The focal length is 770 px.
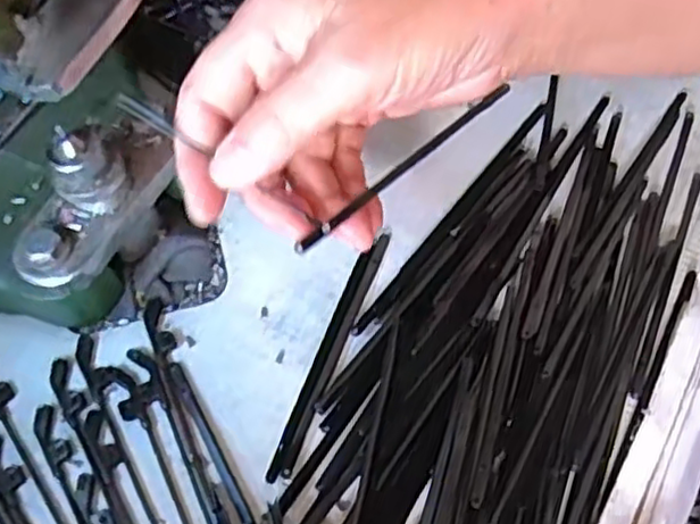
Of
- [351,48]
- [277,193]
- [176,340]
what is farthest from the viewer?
[176,340]

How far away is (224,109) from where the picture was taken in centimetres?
26.4

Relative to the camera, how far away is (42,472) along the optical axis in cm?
27.2

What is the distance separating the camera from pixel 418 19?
0.237 meters

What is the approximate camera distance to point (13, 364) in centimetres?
29.4

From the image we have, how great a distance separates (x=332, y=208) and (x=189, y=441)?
0.096 metres

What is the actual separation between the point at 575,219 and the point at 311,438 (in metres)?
0.131

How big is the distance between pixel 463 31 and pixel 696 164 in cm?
12.9

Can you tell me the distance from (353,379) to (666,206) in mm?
143

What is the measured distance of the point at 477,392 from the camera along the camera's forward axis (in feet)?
0.861

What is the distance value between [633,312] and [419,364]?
83 millimetres

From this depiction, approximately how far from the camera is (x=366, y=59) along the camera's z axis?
239 mm

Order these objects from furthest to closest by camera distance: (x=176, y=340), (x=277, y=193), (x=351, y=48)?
(x=176, y=340) > (x=277, y=193) > (x=351, y=48)

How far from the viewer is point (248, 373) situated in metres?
0.283

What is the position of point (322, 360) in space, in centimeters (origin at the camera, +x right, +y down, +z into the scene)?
(-1.0, 3.7, 28.3)

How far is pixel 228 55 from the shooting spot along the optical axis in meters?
0.257

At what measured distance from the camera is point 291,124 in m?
0.245

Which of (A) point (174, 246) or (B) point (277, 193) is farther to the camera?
(A) point (174, 246)

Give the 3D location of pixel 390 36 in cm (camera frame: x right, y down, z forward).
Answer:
(1.3, -6.8, 23.8)

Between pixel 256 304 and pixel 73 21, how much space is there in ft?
0.372

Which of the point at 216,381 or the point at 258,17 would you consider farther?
the point at 216,381

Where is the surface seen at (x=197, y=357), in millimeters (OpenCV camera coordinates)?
(-56, 36, 287)

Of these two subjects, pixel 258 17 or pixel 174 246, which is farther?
pixel 174 246
